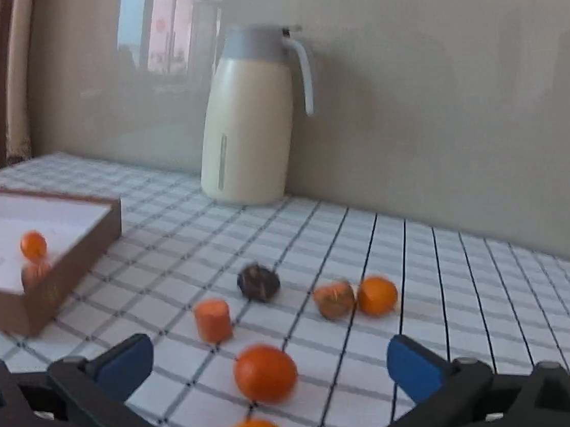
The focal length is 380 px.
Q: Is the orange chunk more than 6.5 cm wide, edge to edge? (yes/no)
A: no
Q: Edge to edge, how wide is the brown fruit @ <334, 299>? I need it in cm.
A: It's about 3.6 cm across.
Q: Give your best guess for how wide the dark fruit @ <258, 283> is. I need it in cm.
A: I'd say 4.1 cm.
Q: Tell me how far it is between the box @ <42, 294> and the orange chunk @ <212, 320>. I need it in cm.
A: 14.3 cm
